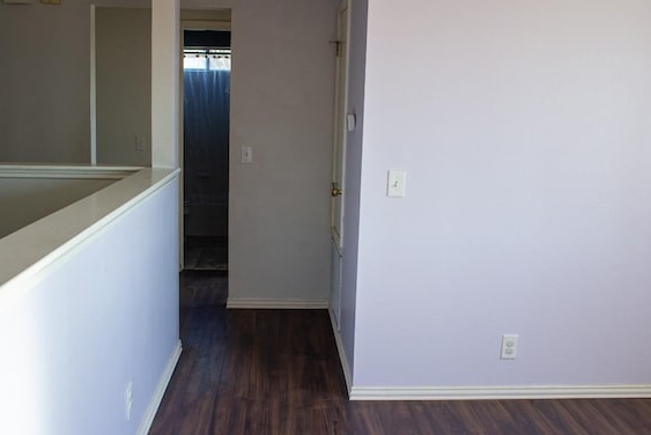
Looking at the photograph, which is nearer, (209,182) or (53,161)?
(53,161)

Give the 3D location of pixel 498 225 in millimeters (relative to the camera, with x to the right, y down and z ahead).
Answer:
(789, 34, 3013)

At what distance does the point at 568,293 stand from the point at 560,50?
1.11 m

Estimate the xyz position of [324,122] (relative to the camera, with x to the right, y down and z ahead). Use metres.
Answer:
(-0.01, -0.61, 4.27)

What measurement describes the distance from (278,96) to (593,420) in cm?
258

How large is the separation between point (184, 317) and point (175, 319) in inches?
30.0

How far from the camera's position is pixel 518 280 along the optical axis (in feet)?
10.1

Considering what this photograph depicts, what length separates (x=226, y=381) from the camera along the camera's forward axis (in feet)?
10.8

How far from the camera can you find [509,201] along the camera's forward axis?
2999 millimetres

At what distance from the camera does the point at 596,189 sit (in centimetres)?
302

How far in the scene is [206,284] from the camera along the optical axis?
16.5ft

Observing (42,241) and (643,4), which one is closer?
(42,241)

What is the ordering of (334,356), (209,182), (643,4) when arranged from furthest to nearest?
(209,182) → (334,356) → (643,4)

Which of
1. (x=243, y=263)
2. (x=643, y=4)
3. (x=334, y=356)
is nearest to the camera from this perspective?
(x=643, y=4)

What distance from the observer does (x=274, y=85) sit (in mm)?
4216

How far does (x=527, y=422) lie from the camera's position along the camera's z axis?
116 inches

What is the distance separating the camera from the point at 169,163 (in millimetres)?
3412

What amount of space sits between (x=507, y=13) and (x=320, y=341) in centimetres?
207

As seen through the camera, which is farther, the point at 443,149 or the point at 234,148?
the point at 234,148

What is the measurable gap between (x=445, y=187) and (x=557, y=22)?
2.83 ft

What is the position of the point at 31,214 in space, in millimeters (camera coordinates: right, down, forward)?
(-1597, -16, 3617)

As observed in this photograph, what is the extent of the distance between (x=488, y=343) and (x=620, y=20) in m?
1.57

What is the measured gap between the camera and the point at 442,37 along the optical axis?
2.85m
